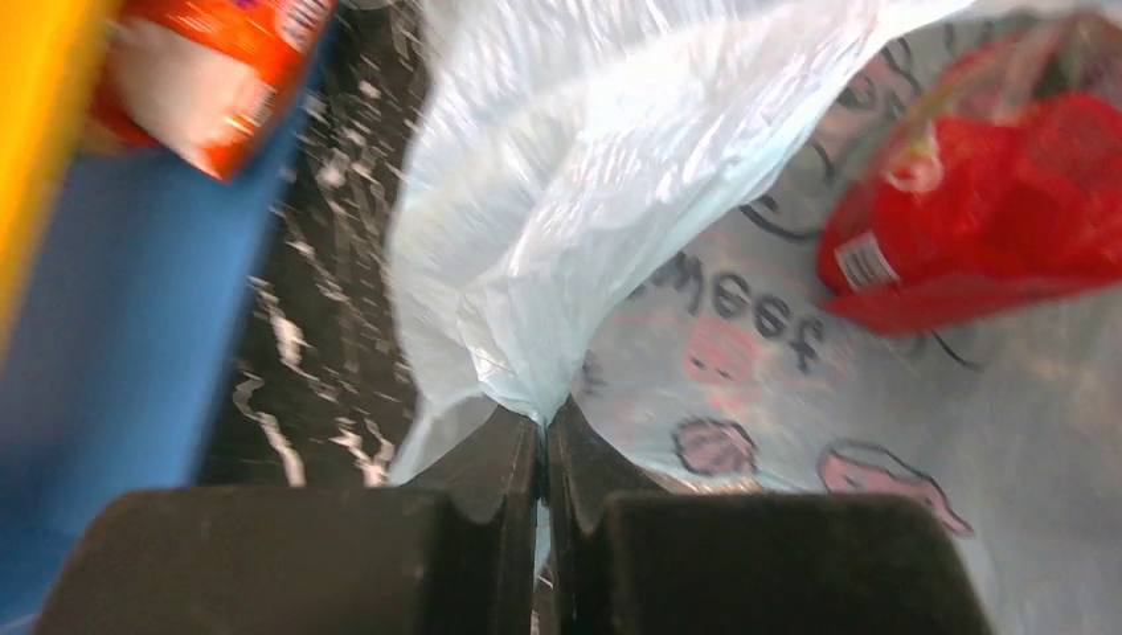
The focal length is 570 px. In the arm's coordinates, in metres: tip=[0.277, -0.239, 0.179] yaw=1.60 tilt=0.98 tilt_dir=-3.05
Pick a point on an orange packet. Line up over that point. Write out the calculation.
Orange packet: at (208, 56)
Going straight down, the gripper lands at: (573, 384)
Offset right in the image ≈ -0.174 m
Offset up in the image ≈ 0.159 m
Image right, in the arm's axes = (cos(yaw), sin(yaw)) = (cos(1.60), sin(1.60)) = (-0.029, 1.000)
Image up, in the arm's axes = (-sin(yaw), cos(yaw)) = (-1.000, -0.029)
Move = offset right × image right + offset up × image up = -0.174 × (-0.029, 1.000) + 0.159 × (-1.000, -0.029) = (-0.154, -0.179) m
New position = tip + move = (0.277, -0.239) + (-0.154, -0.179) = (0.123, -0.418) m
Length of the move = √((-0.154)² + (-0.179)²) = 0.236 m
Lined up to begin with (within 0.02 m)? 0.236 ≥ 0.02, so no
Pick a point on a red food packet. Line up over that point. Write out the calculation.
Red food packet: at (971, 232)
Going straight down, the gripper lands at: (573, 384)
Offset right in the image ≈ 0.138 m
Offset up in the image ≈ 0.051 m
Image right, in the arm's axes = (cos(yaw), sin(yaw)) = (cos(1.60), sin(1.60)) = (-0.029, 1.000)
Image up, in the arm's axes = (-sin(yaw), cos(yaw)) = (-1.000, -0.029)
Move = offset right × image right + offset up × image up = 0.138 × (-0.029, 1.000) + 0.051 × (-1.000, -0.029) = (-0.055, 0.137) m
New position = tip + move = (0.277, -0.239) + (-0.055, 0.137) = (0.222, -0.102) m
Length of the move = √((-0.055)² + 0.137²) = 0.148 m
Lined up to begin with (within 0.02 m)? 0.148 ≥ 0.02, so no
